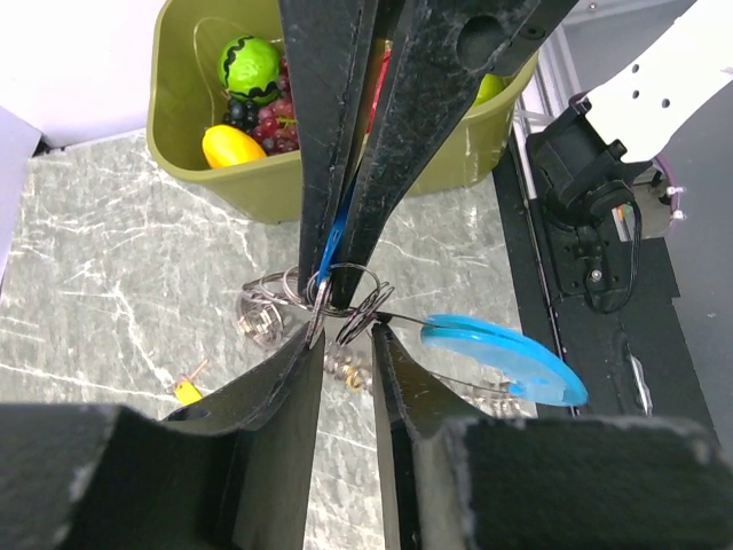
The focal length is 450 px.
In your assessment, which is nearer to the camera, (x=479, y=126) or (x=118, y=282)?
(x=479, y=126)

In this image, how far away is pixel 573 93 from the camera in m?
0.547

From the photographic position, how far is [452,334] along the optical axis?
150mm

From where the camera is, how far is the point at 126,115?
0.709 meters

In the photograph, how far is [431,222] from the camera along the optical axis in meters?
0.536

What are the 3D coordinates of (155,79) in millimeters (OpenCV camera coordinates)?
(-220, -208, 466)

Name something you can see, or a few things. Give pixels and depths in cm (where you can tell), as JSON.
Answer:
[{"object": "keyring", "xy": [356, 296]}, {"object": "green bin", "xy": [263, 189], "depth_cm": 46.2}, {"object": "light-blue strip", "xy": [504, 356], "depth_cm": 16.2}]

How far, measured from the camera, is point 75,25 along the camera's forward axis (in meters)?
0.561

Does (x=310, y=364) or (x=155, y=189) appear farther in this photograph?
(x=155, y=189)

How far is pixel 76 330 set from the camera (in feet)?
1.960

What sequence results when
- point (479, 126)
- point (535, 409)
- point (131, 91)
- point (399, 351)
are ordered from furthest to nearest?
point (131, 91)
point (535, 409)
point (479, 126)
point (399, 351)

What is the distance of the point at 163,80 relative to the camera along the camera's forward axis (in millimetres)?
477

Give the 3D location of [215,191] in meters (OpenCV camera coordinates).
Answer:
(-0.155, -0.089, 0.464)

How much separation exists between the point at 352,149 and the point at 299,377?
0.052 m

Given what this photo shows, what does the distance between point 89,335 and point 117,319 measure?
4.4 centimetres

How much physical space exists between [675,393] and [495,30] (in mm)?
476

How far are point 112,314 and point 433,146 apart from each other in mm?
619

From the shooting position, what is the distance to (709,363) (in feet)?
1.407
